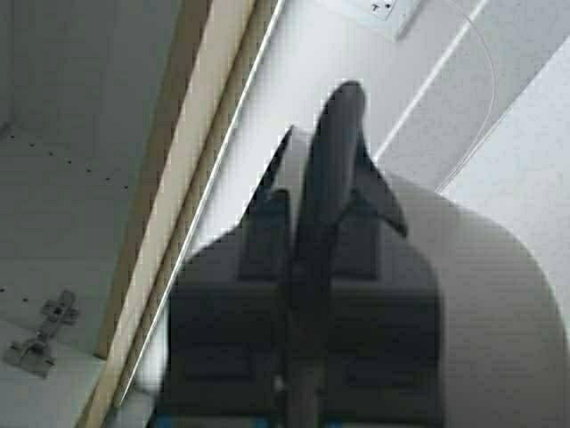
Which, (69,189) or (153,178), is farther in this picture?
(69,189)

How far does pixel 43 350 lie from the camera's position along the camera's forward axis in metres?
0.782

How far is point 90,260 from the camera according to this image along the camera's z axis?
0.912 metres

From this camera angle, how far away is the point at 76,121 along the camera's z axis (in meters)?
0.971

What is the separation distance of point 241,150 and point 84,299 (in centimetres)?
34.0

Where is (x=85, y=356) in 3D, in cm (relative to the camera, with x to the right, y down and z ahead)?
(-31.9, 22.3, 81.0)

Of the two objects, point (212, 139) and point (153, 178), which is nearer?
point (153, 178)

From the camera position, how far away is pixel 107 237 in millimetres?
951

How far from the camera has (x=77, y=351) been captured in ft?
2.660

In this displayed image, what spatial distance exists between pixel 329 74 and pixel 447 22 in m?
0.181

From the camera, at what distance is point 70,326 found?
0.829 meters

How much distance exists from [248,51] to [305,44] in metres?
0.123

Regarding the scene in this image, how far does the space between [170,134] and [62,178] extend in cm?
60.4

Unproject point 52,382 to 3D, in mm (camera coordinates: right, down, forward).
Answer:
(-346, 248, 768)

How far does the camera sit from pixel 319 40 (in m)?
0.793

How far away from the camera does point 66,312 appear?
836 mm

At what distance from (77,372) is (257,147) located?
17.04 inches

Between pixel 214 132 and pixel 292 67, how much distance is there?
147mm

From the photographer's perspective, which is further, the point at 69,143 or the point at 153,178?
the point at 69,143

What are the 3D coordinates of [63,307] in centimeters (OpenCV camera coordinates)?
(-36.2, 15.9, 83.9)

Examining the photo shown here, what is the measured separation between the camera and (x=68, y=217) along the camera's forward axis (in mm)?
943
